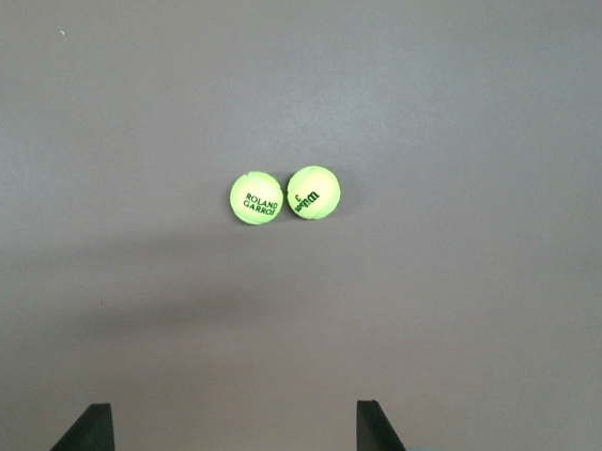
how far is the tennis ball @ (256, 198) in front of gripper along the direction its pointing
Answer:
0.355 meters.
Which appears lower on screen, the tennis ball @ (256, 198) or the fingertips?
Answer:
The fingertips.
